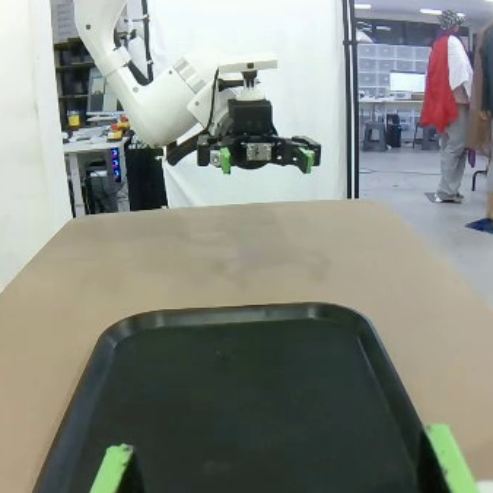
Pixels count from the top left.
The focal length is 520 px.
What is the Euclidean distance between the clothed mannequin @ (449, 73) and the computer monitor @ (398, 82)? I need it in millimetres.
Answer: 1856
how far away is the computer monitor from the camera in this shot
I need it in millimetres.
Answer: 5678
